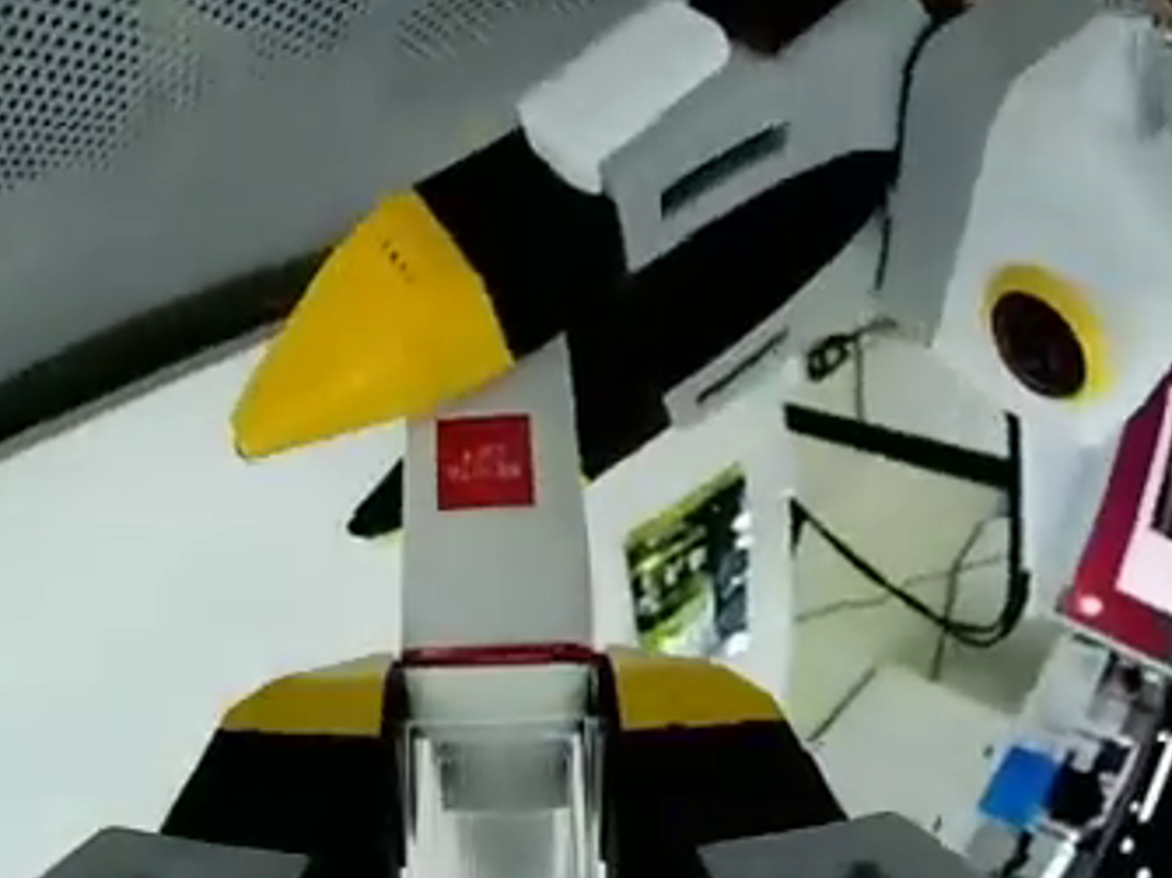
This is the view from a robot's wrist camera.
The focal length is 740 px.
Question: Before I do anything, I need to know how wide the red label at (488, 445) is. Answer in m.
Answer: 0.015 meters

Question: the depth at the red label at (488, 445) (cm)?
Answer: 12.4 centimeters

